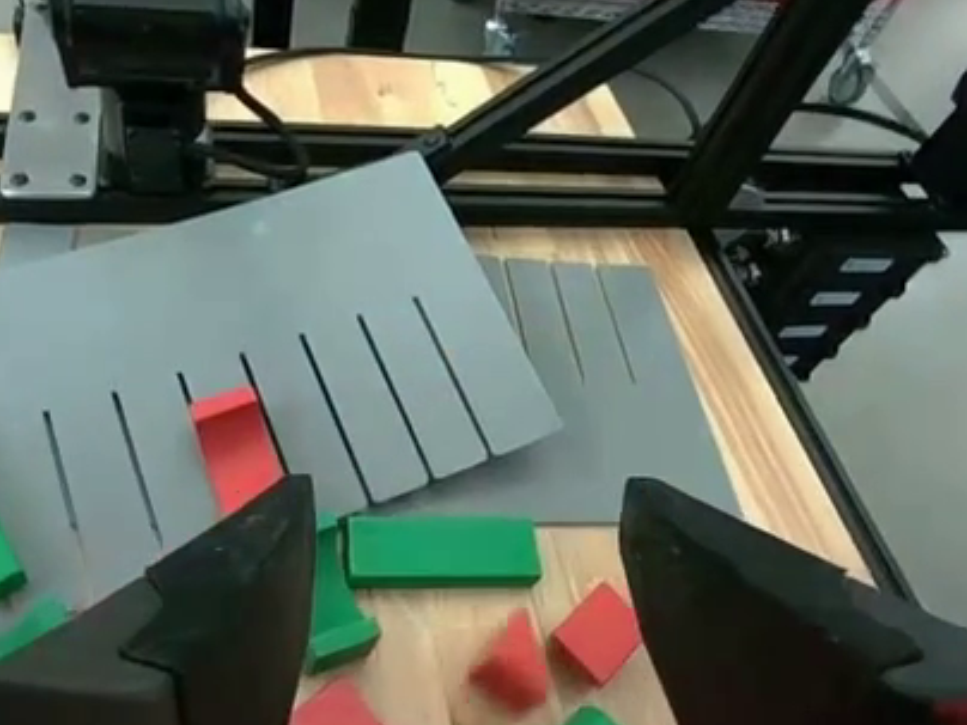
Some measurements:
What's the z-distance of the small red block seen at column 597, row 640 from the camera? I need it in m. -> That's 0.345 m.
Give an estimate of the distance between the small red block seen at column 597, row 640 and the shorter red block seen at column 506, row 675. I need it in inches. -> My estimate is 1.8 in.
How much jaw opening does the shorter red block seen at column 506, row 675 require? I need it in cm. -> It's about 2.9 cm across.
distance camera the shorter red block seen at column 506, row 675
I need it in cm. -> I'd estimate 33.5 cm.
